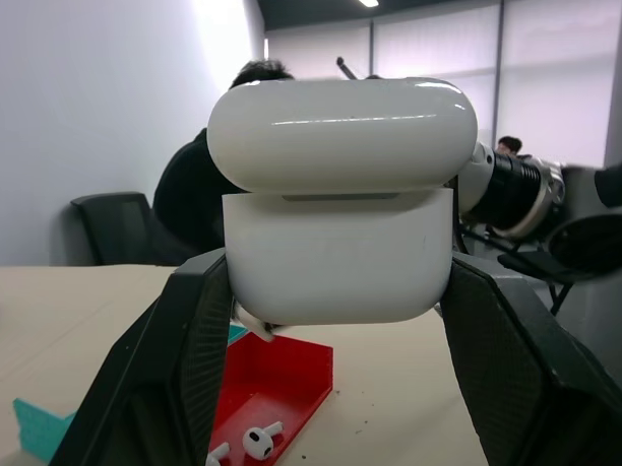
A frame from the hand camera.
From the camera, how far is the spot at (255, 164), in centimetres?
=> The spot at (255, 164) sits about 8 centimetres away.
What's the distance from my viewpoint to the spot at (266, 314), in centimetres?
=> Somewhere near 9 centimetres.
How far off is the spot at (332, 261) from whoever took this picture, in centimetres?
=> The depth is 9 centimetres.
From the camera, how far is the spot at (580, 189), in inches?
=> Roughly 12 inches from the viewpoint.
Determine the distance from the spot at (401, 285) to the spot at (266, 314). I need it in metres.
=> 0.03 metres or so.
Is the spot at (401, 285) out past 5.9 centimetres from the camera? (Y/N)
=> Y.
